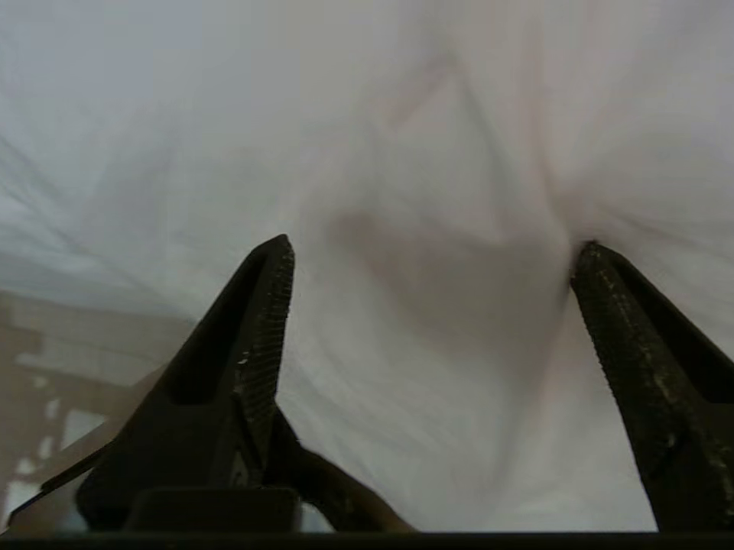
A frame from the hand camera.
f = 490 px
Of the spot at pixel x=136, y=45 and the spot at pixel x=72, y=243, the shallower in depth is the spot at pixel x=136, y=45.
The distance from the camera to the spot at pixel x=322, y=351 is nineteen centimetres.
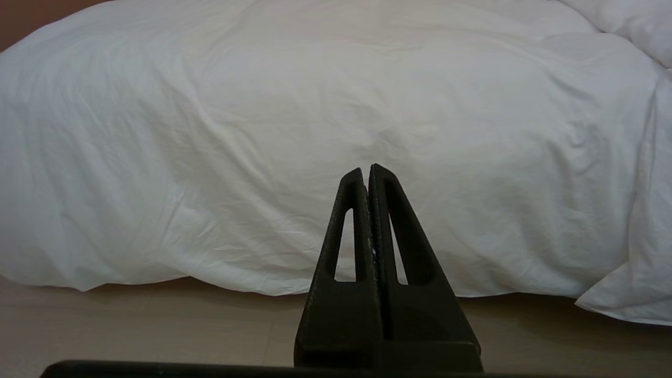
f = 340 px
Of the spot at pixel x=209, y=262 and the spot at pixel x=467, y=139, the shallower in depth is the spot at pixel x=467, y=139.
The distance from the camera to the spot at pixel x=474, y=156 is fifty-one centimetres.
